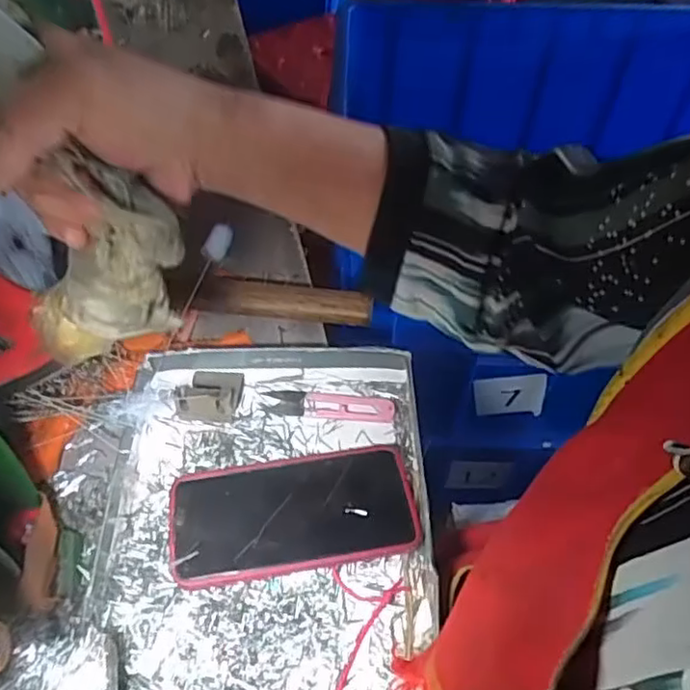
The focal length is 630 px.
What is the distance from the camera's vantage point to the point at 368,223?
0.336 metres

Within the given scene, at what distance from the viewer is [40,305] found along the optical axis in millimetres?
335

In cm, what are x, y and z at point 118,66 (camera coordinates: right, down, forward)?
(-8.8, -10.8, 24.5)

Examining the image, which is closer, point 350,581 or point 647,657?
point 647,657

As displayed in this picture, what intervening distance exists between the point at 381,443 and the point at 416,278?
6.61 inches

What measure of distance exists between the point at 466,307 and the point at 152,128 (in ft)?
0.640

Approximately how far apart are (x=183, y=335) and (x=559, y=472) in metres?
0.366

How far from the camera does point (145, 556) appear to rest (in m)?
0.407

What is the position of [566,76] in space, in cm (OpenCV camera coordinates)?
(31.6, -38.4, 90.5)

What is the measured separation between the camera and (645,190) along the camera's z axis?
274mm

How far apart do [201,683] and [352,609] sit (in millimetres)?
98

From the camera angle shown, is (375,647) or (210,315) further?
(210,315)

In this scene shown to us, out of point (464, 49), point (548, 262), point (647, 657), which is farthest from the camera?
point (464, 49)

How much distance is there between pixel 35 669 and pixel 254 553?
0.136m

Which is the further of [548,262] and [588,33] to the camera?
[588,33]

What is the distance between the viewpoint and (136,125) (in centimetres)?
24.9

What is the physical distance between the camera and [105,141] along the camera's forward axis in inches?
9.80

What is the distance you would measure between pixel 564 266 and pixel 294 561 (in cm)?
24.3

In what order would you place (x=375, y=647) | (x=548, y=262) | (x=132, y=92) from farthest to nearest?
(x=375, y=647), (x=548, y=262), (x=132, y=92)

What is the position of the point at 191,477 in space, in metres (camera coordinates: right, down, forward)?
(-0.106, 0.091, 0.436)

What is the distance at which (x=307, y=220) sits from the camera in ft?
1.087

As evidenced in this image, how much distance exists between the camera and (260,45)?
125.8cm

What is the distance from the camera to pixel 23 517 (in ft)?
1.328
